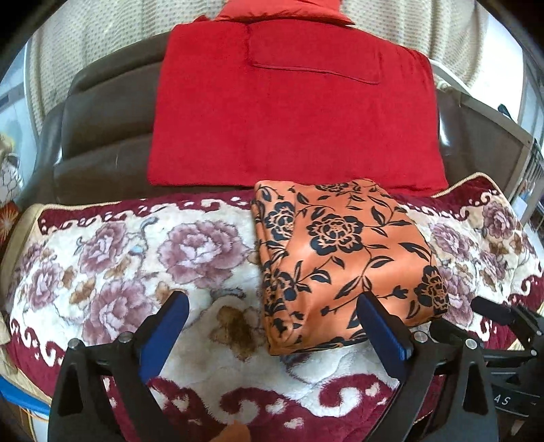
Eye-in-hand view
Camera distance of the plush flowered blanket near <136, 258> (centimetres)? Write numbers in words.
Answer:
Twenty-nine centimetres.
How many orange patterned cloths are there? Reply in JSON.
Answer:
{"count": 1}
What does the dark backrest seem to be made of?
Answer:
The dark backrest seems to be made of leather or imitation leather.
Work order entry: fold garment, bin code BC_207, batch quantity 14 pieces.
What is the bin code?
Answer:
The bin code is BC_207.
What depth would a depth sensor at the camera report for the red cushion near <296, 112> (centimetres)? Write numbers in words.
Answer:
Forty-four centimetres.
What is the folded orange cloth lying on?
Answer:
The folded orange cloth is lying on a flowered blanket.
